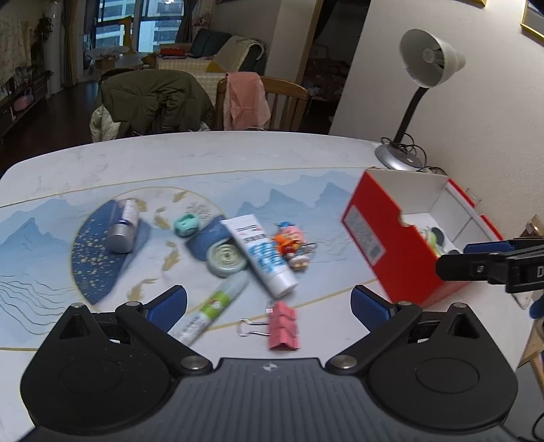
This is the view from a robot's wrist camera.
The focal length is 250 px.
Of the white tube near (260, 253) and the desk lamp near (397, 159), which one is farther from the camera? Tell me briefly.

The desk lamp is the farther one.

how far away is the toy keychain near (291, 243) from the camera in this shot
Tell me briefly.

I'd estimate 33.3 centimetres.

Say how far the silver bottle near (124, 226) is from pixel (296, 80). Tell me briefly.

About 217.7 centimetres apart.

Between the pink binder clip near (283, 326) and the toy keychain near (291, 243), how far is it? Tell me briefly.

It comes to 11.5 centimetres.

